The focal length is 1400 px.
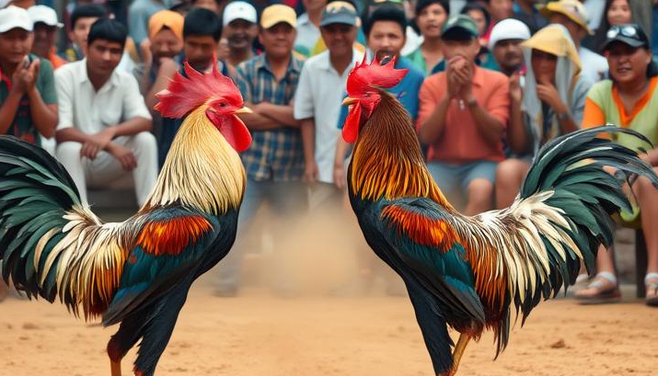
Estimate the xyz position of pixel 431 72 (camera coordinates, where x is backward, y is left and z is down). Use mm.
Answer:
(-11258, -818, -930)

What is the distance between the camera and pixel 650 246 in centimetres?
977

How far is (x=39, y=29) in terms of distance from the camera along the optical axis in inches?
452

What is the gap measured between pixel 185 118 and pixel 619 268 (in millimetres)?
5628

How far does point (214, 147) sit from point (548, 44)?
16.1 feet

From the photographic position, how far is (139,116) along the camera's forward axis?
10942 millimetres

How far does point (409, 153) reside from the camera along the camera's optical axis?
603 centimetres

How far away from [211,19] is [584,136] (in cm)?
479

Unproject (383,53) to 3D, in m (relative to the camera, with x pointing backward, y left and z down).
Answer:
(-10.25, -0.40, -0.98)

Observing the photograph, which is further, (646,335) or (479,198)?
(479,198)

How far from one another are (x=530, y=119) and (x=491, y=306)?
4.81 metres

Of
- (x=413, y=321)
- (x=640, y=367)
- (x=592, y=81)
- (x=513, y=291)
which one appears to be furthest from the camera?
(x=592, y=81)

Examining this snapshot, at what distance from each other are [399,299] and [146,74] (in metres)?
3.11

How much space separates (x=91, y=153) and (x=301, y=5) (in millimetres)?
3345

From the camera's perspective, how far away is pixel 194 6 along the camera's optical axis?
12247mm

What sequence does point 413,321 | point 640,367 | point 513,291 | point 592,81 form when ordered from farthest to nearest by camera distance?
point 592,81, point 413,321, point 640,367, point 513,291

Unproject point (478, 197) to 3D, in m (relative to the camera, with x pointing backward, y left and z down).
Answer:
(-10.23, -1.08, 0.07)

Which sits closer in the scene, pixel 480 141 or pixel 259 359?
pixel 259 359

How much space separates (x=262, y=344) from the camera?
850 cm

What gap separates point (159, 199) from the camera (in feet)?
19.7

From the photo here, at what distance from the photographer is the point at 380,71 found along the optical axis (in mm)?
6153

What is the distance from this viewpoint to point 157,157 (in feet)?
37.6

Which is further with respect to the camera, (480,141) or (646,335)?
(480,141)
